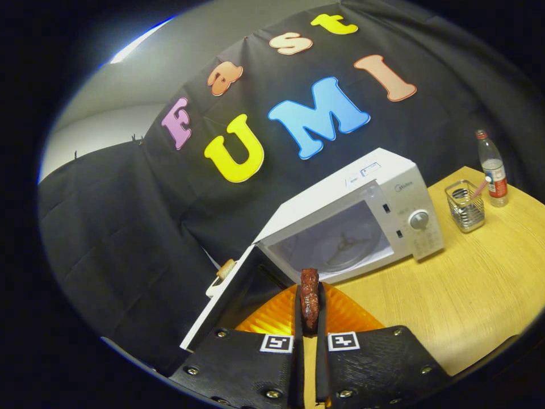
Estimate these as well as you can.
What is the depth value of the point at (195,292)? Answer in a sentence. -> The camera sees the point at (195,292) at a depth of 863 mm.
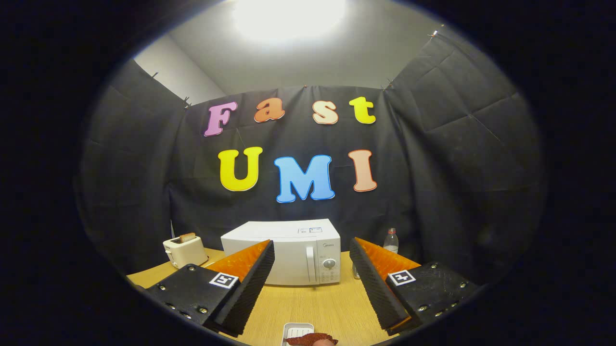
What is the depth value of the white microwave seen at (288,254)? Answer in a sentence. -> The camera sees the white microwave seen at (288,254) at a depth of 412 mm.
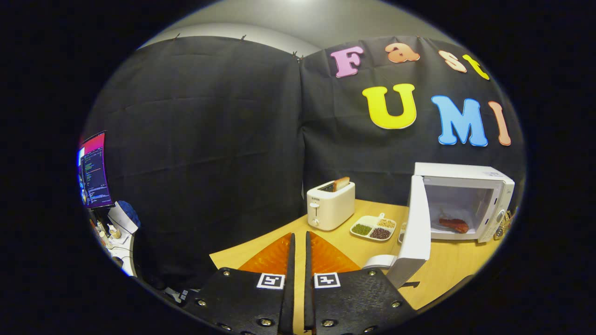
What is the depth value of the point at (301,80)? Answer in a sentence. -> The camera sees the point at (301,80) at a depth of 969 mm.
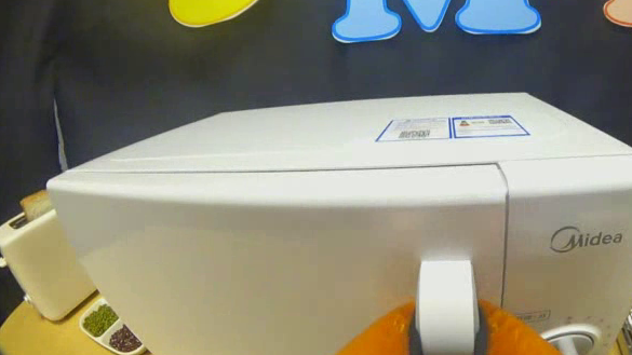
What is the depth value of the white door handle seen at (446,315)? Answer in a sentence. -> The camera sees the white door handle seen at (446,315) at a depth of 101 mm.
